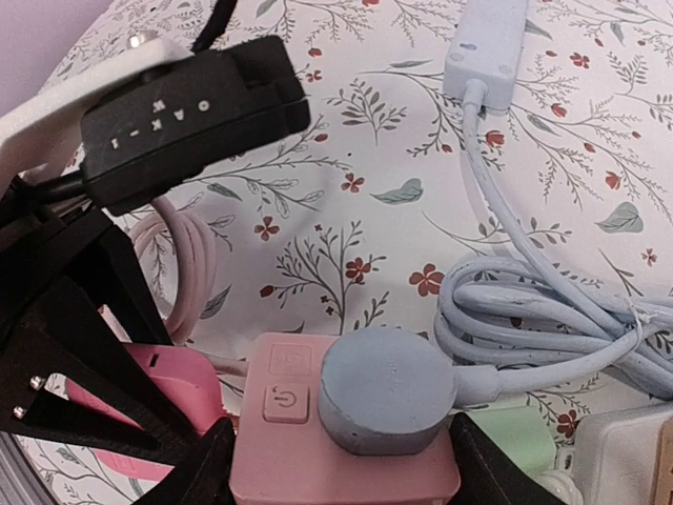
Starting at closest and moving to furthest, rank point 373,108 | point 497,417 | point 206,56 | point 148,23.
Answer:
1. point 206,56
2. point 497,417
3. point 373,108
4. point 148,23

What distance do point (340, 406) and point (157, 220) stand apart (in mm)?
195

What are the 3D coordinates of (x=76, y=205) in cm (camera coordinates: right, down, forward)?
(-9.0, -1.6, 10.0)

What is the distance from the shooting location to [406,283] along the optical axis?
0.175m

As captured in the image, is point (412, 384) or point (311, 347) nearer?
point (412, 384)

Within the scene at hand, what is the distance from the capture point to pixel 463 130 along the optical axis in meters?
0.185

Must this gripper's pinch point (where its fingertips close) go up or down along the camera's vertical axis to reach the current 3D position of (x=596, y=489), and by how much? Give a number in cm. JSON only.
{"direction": "down", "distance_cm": 4.7}

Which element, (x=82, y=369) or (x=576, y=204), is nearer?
(x=82, y=369)

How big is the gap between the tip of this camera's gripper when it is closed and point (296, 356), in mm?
29

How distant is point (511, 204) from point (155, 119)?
0.172 meters

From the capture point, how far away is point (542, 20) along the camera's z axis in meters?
0.209

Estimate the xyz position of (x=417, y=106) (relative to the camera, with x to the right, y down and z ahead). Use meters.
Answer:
(0.049, -0.088, 0.205)

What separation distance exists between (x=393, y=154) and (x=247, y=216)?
0.092 meters

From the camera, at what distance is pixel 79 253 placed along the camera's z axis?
0.086 metres

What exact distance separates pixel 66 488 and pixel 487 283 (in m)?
0.322

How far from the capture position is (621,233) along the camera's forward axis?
0.156 m

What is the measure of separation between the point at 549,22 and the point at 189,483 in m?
0.335

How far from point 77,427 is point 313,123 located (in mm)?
203

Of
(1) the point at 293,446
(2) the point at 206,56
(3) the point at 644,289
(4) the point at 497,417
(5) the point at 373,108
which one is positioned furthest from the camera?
(5) the point at 373,108

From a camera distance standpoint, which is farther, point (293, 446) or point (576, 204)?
point (576, 204)

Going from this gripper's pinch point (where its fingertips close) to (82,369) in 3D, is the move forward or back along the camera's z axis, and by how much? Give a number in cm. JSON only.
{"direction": "back", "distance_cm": 2.2}

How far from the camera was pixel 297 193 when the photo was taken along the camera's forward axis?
0.204 metres

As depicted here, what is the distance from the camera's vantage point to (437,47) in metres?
0.217

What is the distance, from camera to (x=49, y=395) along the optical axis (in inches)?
3.53

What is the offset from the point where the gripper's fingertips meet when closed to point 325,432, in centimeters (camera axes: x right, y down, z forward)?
(-0.4, -0.6, -0.8)

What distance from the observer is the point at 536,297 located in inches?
5.77

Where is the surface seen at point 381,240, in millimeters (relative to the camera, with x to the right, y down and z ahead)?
(22, -5, 185)
